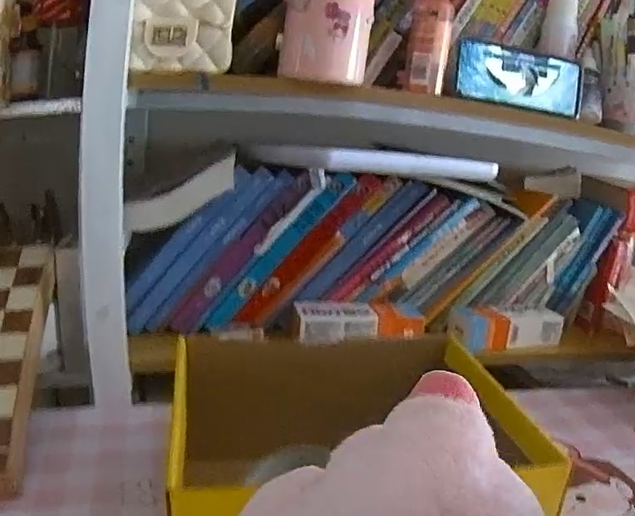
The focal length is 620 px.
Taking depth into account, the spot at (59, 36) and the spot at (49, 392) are 40 cm apart.
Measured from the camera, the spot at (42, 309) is 59 cm away.
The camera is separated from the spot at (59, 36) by 64 cm.
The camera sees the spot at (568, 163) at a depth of 94 cm.
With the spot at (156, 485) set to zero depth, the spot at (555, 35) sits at 19 cm.
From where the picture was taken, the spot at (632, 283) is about 82 cm away.
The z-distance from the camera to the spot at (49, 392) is 67 cm.
